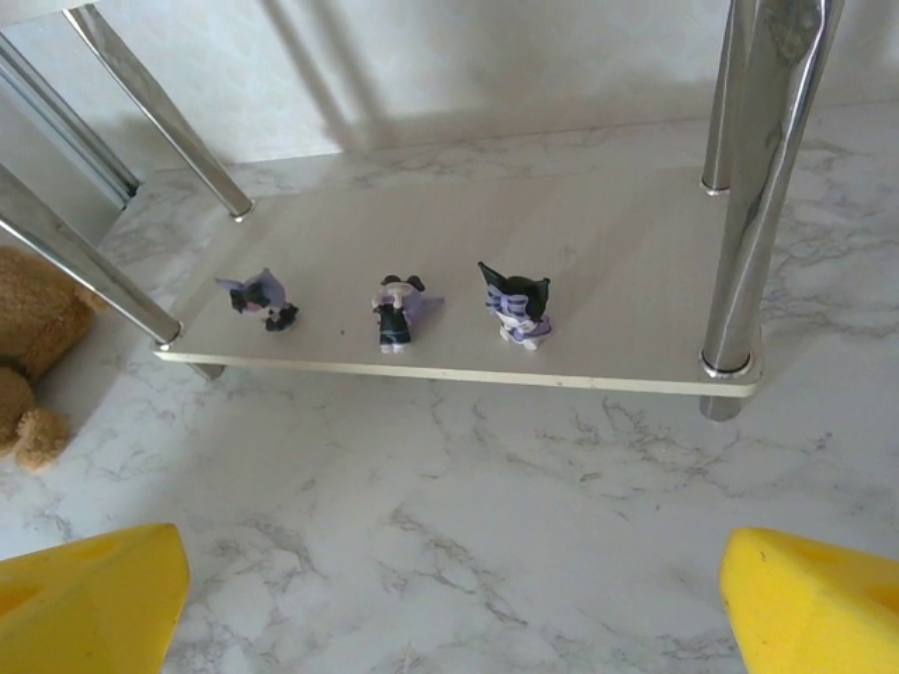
Prompt: Which way and how far, horizontally and vertically, to line the fingers up with the shelf leg located at (794, 31)? Write numbers in words.
Response: Right eleven centimetres, then up nine centimetres

Prompt: Report fingertip-to-purple figurine located at (260, 294) range. Write numbers in words.
Response: Thirty-seven centimetres

Prompt: how far till the fingertips are even with the shelf leg located at (794, 31)
Write numbers in words.
Response: Thirteen centimetres

